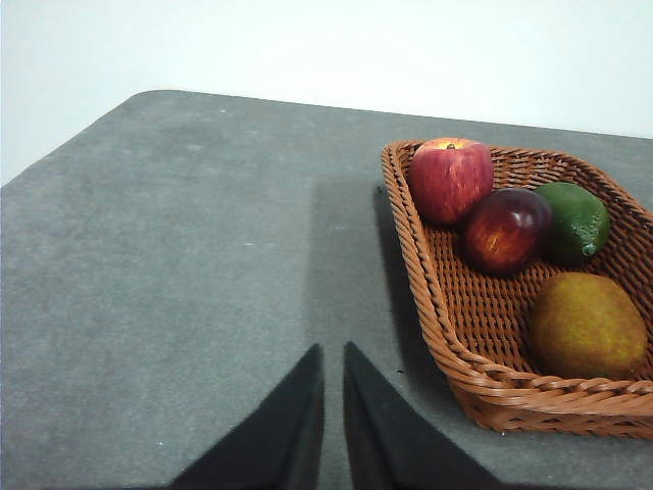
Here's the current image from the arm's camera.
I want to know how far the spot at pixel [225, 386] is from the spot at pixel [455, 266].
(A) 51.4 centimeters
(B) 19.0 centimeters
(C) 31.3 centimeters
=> (B)
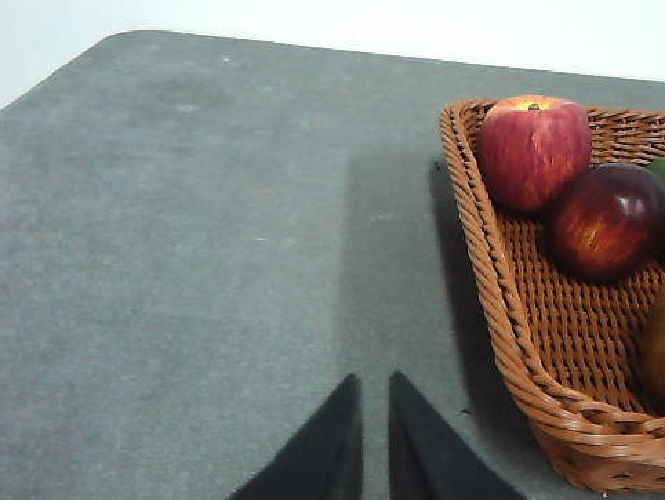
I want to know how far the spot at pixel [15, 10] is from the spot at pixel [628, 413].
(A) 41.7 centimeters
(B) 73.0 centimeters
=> (B)
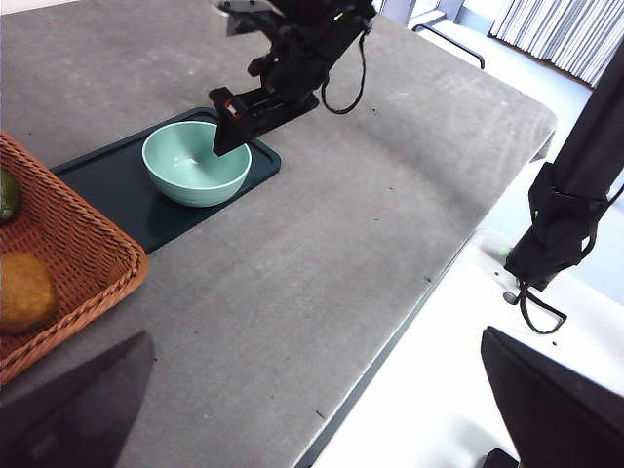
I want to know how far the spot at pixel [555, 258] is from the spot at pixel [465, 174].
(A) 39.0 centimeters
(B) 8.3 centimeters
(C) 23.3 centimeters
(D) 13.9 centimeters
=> (C)
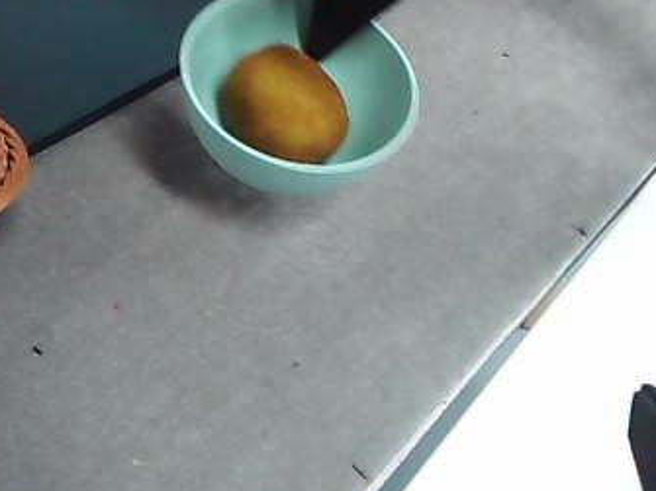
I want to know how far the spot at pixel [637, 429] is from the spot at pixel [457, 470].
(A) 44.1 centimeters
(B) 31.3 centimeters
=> (B)
